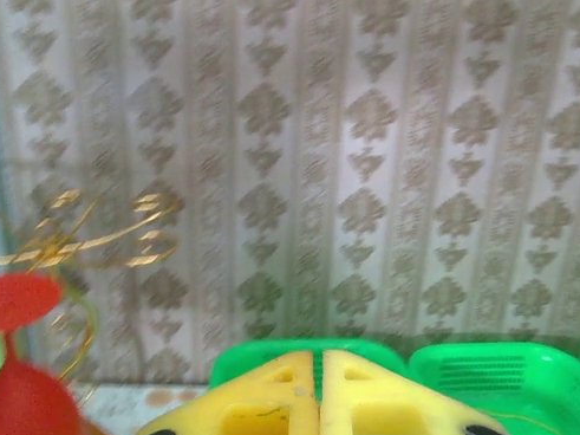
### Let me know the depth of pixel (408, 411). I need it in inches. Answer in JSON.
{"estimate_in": 2.8}

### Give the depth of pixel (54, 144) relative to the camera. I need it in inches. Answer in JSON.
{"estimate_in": 24.3}

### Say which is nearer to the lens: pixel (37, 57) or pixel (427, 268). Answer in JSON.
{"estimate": "pixel (37, 57)"}

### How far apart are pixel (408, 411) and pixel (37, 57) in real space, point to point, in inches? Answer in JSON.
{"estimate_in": 25.6}

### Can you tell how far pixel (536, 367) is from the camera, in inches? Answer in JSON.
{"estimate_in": 26.9}

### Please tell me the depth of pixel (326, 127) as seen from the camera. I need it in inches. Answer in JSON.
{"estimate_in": 24.1}

